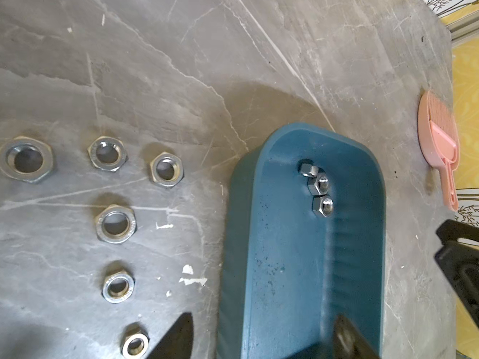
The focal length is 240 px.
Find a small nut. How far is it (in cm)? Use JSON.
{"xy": [167, 165], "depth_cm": 19.0}
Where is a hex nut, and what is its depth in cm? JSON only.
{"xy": [107, 148], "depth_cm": 16.9}
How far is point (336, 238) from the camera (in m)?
0.283
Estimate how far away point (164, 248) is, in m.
0.190
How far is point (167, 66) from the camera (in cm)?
19.5
